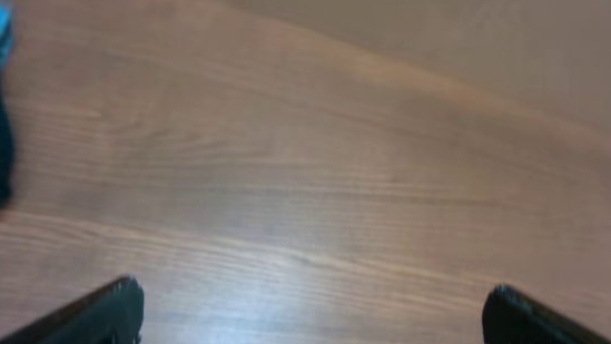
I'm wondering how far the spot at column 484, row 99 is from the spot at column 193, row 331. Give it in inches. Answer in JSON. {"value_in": 24.2}
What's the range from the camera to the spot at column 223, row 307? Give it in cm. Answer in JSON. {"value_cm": 32.8}
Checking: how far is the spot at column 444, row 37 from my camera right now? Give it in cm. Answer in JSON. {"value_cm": 59.5}
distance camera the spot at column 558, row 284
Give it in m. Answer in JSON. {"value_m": 0.488}
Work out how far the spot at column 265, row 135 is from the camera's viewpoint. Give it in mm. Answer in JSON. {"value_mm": 442}
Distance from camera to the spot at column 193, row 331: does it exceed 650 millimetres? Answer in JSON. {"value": false}
